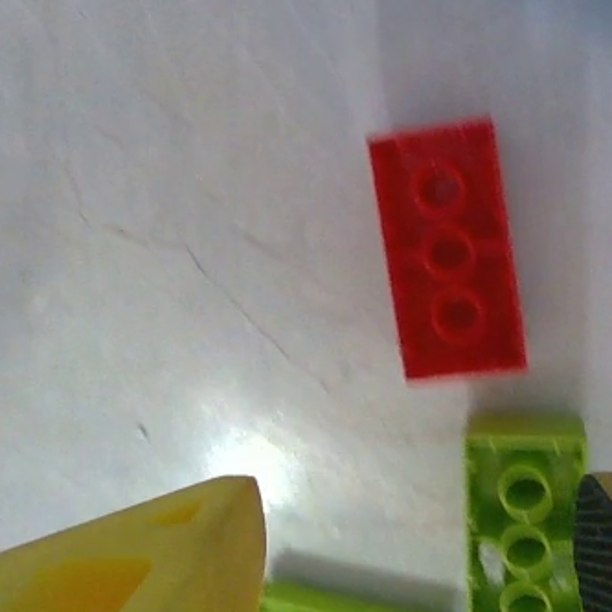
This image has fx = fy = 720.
Operator: What is the length of the red brick at column 449, row 249 at its widest or tallest, whichever is longer?
Robot: 6.4cm.
Operator: I'd like to know the width of the red brick at column 449, row 249.
Robot: 3.2cm.
Operator: What depth does the camera see the green brick at column 526, row 559 at?
Robot: 18.9cm.
Operator: What's the z-distance of the red brick at column 449, row 249 from the camera?
Robot: 18.3cm.
